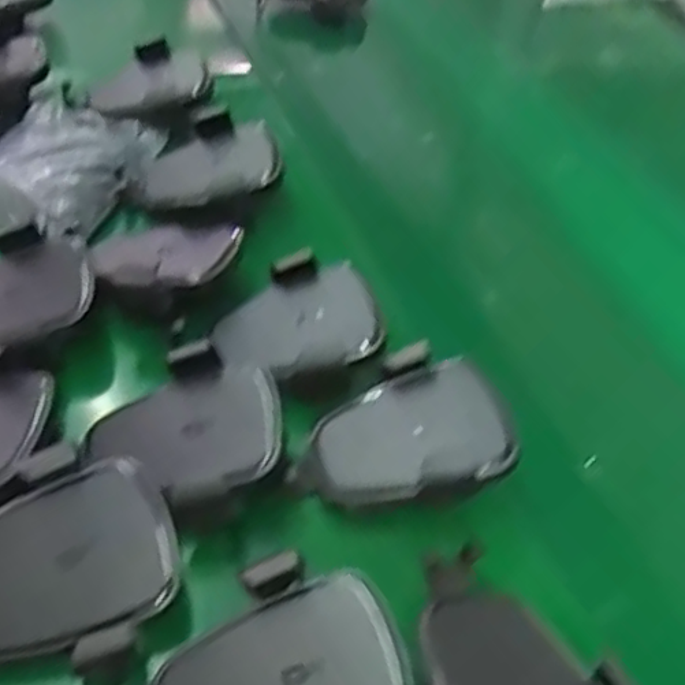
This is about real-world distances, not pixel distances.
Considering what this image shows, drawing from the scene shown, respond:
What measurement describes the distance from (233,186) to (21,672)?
30.9 centimetres

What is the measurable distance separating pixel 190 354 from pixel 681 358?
352mm

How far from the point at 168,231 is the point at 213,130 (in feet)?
0.36

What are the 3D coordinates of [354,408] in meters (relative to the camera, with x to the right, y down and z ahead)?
(0.007, 0.035, 0.433)

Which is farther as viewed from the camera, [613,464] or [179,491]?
[613,464]

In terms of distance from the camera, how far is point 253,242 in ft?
1.66

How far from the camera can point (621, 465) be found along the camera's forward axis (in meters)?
0.58

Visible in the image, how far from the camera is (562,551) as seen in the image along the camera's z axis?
0.59 m

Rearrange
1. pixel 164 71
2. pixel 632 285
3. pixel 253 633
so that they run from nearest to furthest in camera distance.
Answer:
1. pixel 253 633
2. pixel 632 285
3. pixel 164 71

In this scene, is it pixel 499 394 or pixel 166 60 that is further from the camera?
pixel 166 60

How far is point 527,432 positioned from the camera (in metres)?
0.58

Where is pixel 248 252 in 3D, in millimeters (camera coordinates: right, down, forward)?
(-59, -57, 500)

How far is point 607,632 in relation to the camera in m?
0.58

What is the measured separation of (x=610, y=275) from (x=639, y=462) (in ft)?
0.45

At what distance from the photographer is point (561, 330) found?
22.46 inches

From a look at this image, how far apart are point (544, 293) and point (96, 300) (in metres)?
0.30

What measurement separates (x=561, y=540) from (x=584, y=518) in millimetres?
23

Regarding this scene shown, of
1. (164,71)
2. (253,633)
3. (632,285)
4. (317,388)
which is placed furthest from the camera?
(164,71)

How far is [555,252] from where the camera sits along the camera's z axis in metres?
0.56

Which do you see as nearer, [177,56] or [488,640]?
[488,640]

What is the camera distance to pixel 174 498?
0.37m

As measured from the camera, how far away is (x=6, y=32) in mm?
668

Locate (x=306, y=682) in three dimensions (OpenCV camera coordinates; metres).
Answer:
(-0.014, 0.135, 0.322)
